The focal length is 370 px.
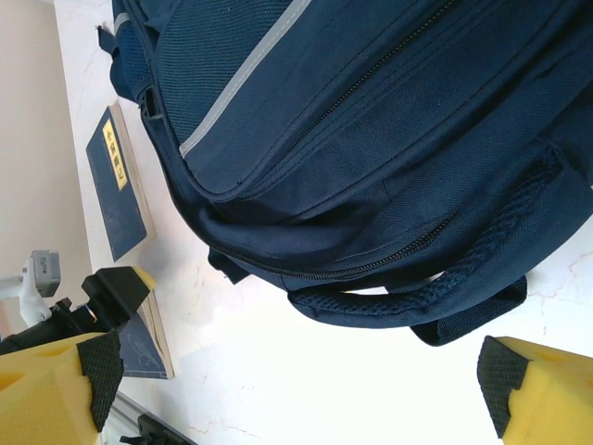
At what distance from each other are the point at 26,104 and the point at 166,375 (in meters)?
0.53

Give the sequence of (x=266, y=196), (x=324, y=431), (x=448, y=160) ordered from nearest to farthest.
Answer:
(x=448, y=160) → (x=266, y=196) → (x=324, y=431)

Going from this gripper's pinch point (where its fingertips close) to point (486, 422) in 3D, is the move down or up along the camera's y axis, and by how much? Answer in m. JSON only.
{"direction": "down", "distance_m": 0.083}

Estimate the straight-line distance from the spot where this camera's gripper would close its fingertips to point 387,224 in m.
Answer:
0.10

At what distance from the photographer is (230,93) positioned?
8.56 inches

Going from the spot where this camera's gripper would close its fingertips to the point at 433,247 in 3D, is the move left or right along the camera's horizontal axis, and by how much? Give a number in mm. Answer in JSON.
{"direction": "right", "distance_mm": 62}

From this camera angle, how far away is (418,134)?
0.16 m

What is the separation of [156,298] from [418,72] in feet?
1.43

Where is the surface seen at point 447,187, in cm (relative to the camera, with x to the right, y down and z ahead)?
(6.4, -1.5, 15.2)

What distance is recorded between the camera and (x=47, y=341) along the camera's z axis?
335 mm

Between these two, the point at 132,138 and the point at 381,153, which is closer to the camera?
the point at 381,153

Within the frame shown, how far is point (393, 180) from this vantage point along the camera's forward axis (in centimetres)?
17.0

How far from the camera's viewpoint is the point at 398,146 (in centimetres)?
16.2

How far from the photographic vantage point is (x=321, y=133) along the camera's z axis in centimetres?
17.7

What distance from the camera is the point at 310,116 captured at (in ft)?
0.59

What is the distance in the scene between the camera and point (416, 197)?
16.1cm

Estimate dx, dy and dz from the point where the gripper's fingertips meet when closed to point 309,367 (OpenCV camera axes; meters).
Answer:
(0.011, 0.087, 0.209)

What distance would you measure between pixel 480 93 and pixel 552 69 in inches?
0.92

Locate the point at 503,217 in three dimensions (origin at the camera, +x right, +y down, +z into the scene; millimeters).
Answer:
(86, -2, 149)

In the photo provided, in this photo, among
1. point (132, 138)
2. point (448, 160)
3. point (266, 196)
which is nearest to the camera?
point (448, 160)

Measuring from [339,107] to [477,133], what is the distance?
62 mm

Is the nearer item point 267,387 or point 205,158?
point 205,158

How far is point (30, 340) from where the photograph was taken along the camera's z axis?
331 mm

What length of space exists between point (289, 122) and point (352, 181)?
0.149 ft

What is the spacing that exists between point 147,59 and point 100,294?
0.748ft

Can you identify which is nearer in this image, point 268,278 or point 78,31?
point 268,278

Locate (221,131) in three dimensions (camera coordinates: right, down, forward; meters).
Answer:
(-0.045, -0.057, 0.226)
